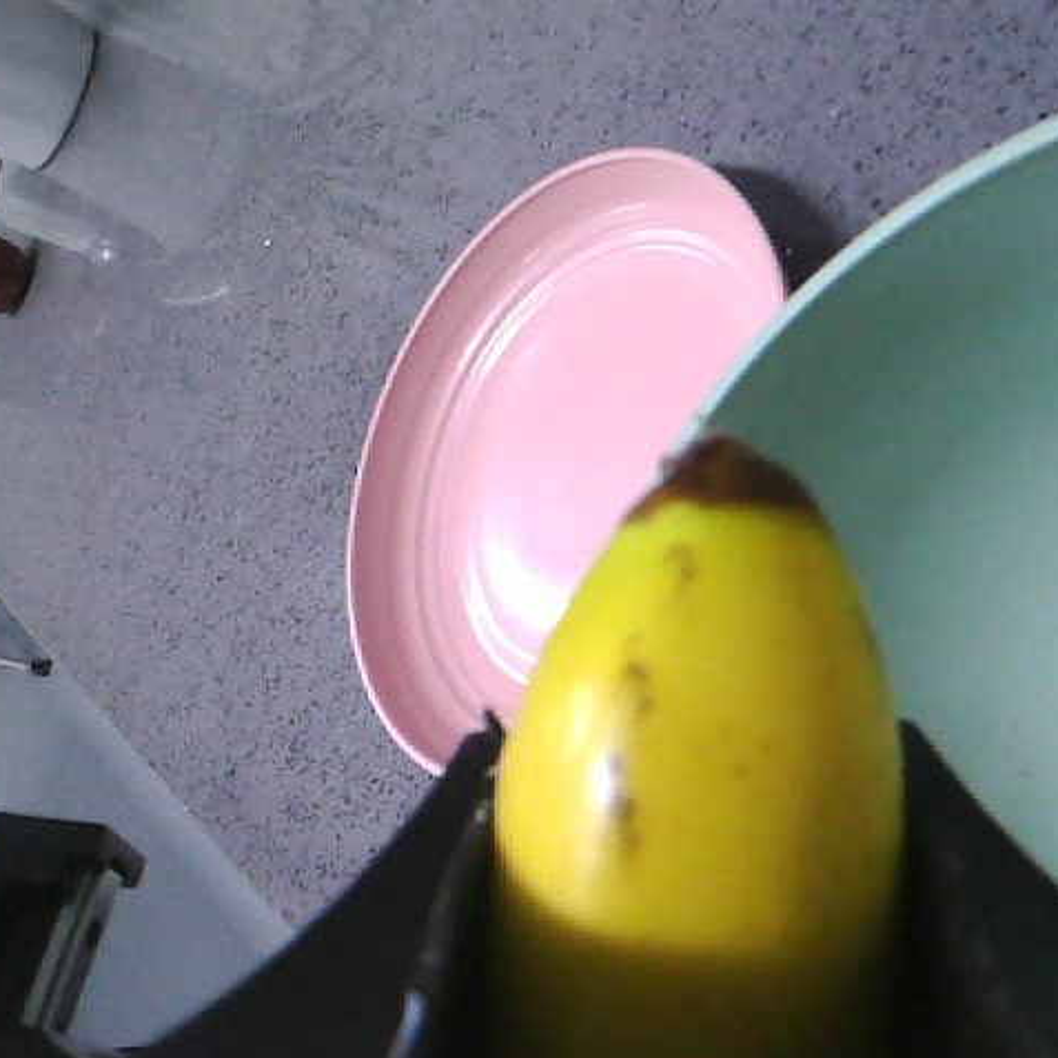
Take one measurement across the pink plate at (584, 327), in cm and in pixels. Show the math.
Real span ≈ 19.6 cm
Edge pixels: (363, 672), (694, 163)
Apparent span = √((694 - 363)² + (672 - 163)²) = 607 px
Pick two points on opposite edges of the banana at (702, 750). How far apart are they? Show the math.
Real span ≈ 3.4 cm
Edge pixels: (504, 750), (899, 750)
Apparent span = 899 - 504 = 395 px
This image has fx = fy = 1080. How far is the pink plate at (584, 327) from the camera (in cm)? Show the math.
Distance = focal length × real span / apparent span = 1080 × 19.6 / 607 = 34.9 cm
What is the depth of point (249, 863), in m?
0.433
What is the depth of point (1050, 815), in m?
0.208
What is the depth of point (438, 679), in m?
0.359
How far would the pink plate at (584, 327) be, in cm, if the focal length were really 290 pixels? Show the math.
Distance = focal length × real span / apparent span = 290 × 19.6 / 607 = 9.4 cm
